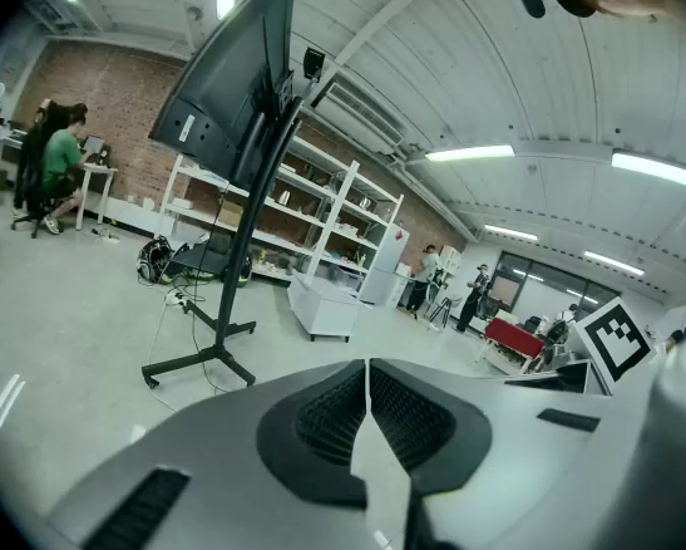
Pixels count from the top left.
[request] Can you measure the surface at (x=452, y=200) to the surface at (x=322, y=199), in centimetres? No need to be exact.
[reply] Estimated: 342 cm.
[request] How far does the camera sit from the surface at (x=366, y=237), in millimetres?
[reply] Around 3551 mm.
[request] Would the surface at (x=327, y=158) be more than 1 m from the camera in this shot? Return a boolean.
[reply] True
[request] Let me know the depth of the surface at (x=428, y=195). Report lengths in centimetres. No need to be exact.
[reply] Estimated at 370 cm.
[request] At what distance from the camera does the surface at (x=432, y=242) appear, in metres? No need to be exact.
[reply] Approximately 4.67 m.
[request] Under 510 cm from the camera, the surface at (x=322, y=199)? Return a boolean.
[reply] True
